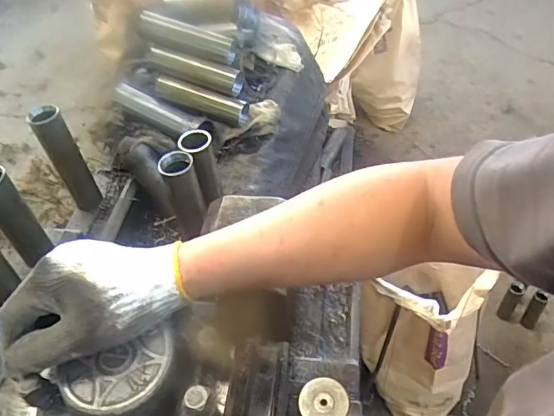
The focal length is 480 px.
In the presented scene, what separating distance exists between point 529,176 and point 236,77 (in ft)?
1.95

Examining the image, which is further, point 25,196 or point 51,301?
point 25,196

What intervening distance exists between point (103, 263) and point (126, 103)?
0.54 meters

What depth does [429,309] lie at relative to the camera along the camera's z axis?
0.99 metres

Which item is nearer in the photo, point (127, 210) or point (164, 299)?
point (164, 299)

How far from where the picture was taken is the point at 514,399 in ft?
0.89

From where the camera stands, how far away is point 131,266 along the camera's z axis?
0.35 m

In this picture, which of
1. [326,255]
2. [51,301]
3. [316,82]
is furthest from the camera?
[316,82]

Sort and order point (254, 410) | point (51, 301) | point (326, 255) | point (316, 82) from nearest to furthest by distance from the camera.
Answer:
1. point (51, 301)
2. point (326, 255)
3. point (254, 410)
4. point (316, 82)

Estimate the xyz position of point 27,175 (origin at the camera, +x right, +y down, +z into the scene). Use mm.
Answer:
(-1029, -134, 1986)

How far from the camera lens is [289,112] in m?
0.91

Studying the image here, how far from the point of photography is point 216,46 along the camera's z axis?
79.7cm

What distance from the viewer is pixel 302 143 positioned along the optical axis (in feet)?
3.00

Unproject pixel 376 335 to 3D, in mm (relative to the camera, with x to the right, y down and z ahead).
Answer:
(250, 318, 1203)

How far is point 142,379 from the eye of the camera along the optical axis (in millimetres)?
331

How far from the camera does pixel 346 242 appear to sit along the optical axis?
36.5 centimetres

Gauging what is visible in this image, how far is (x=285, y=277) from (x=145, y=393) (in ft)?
0.42

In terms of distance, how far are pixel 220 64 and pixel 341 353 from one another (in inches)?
19.62

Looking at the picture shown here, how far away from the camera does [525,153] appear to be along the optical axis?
31.0 centimetres

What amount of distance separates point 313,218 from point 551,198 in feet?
0.52

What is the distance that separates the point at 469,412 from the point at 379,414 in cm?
24.4

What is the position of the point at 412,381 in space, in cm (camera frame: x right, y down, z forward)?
(34.3, 43.8, 121.8)

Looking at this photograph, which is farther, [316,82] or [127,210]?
[316,82]
